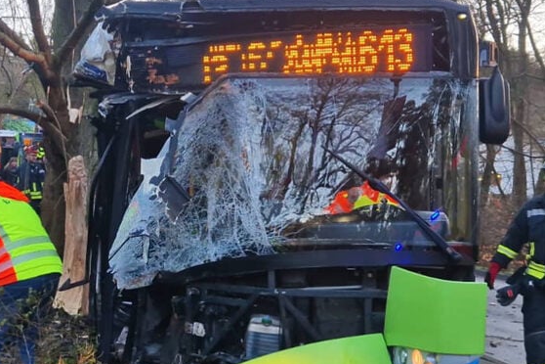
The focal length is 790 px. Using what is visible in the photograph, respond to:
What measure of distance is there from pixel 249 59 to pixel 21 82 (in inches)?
259

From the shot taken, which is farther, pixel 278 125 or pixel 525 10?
pixel 525 10

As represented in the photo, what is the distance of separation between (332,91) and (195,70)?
88cm

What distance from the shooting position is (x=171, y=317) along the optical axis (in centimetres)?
490

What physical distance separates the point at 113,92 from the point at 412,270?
2320 millimetres

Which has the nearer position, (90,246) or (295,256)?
(295,256)

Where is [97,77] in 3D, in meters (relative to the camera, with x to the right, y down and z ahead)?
(-1.21, -0.72, 5.40)

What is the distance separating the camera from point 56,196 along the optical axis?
32.8 ft

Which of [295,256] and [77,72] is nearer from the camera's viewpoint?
[295,256]

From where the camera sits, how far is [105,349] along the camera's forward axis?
16.7 feet

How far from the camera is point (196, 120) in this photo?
15.4ft

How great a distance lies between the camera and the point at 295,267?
4531 millimetres

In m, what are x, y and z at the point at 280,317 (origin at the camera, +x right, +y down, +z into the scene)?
(0.05, 0.78, 4.54)

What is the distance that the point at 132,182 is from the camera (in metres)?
5.26

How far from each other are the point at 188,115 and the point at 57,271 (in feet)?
5.14

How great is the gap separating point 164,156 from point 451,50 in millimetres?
1882

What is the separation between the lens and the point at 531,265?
6036 millimetres

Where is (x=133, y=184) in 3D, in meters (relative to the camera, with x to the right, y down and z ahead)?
(-0.93, 0.02, 5.24)

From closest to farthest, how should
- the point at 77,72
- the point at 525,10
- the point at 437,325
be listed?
1. the point at 437,325
2. the point at 77,72
3. the point at 525,10

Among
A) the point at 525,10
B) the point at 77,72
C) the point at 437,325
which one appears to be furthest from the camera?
the point at 525,10

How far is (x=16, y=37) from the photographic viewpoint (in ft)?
30.5

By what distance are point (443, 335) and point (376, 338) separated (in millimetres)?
373

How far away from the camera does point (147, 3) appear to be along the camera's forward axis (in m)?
5.10
